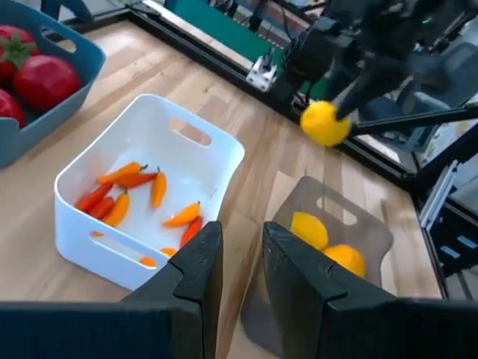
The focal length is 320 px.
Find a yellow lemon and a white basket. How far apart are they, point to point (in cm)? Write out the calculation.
Yellow lemon: at (326, 130), depth: about 39.7 cm
White basket: at (139, 139), depth: about 40.4 cm
Difference in the image plane: about 23.1 cm
Depth difference = 40.4 - 39.7 = 0.7 cm
Total distance = sqrt(difference in the image plane^2 + depth difference^2) = sqrt(23.1^2 + 0.7^2) = 23.1 cm
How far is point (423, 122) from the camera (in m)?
0.632
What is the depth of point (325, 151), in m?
0.677
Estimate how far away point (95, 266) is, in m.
0.278
